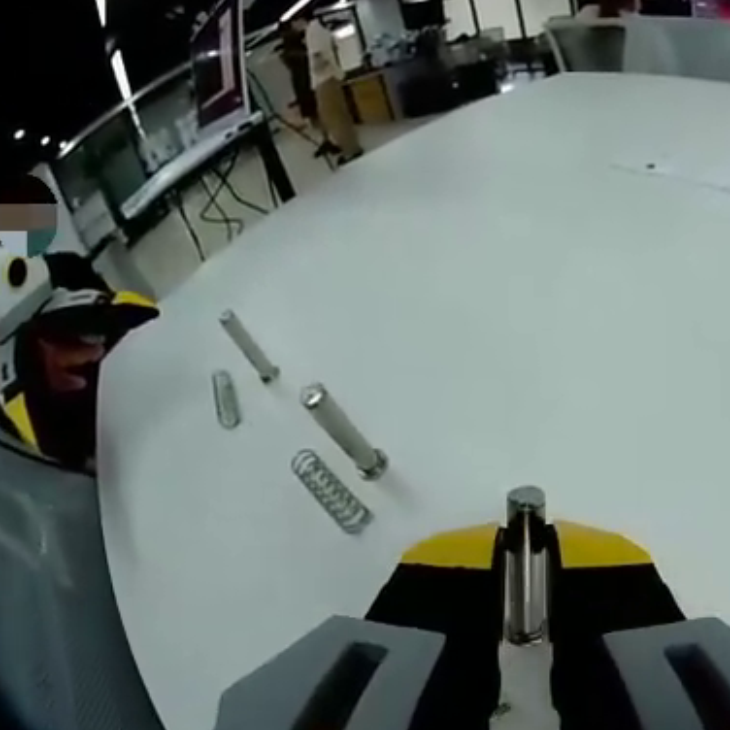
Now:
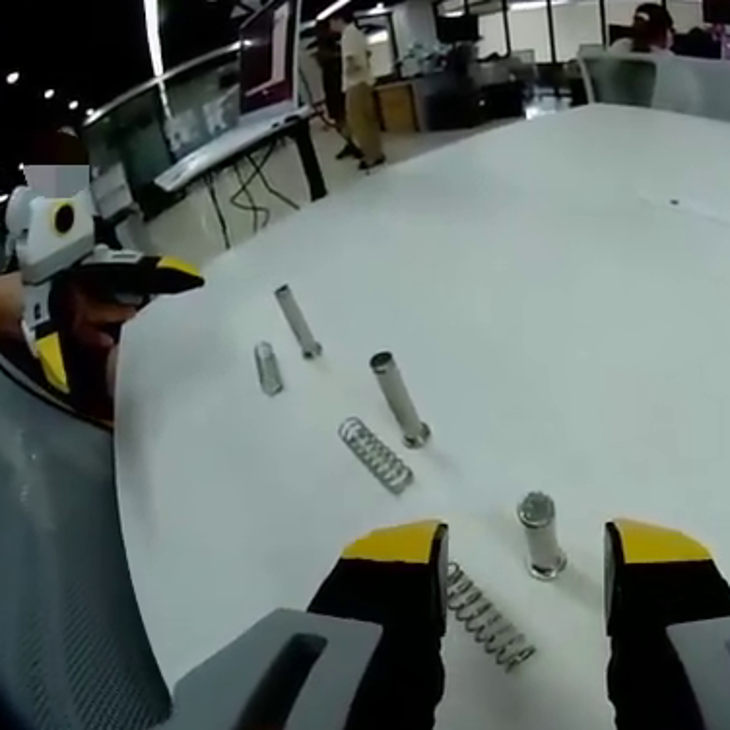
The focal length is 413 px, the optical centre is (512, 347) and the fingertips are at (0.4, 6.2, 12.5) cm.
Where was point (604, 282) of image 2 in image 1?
[581, 264]
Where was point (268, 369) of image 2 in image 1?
[225, 401]
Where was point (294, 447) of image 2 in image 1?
[254, 482]
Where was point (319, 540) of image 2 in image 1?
[282, 587]
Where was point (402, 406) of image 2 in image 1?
[349, 438]
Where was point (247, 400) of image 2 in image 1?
[209, 434]
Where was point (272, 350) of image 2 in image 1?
[230, 378]
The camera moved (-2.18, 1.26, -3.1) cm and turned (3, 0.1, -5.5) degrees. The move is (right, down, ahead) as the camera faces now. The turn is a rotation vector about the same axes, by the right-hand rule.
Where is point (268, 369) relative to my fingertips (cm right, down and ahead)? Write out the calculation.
In image 1: (225, 401)
Lens distortion: too large to triangulate
Depth by eye ≈ 26.2 cm
Right of the camera ≈ -17.7 cm
Down from the camera ≈ 1.7 cm
Offset = (right, down, depth) - fingertips = (-17.7, 1.7, 26.2) - (0.4, 6.2, 12.5) = (-18.1, -4.5, 13.7) cm
Between the fingers? no
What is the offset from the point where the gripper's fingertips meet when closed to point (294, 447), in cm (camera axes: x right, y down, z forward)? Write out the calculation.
In image 1: (254, 482)
Lens distortion: too large to triangulate
Depth by eye ≈ 21.7 cm
Right of the camera ≈ -13.1 cm
Down from the camera ≈ 6.0 cm
Offset = (right, down, depth) - fingertips = (-13.1, 6.0, 21.7) - (0.4, 6.2, 12.5) = (-13.5, -0.2, 9.2) cm
Between the fingers? no
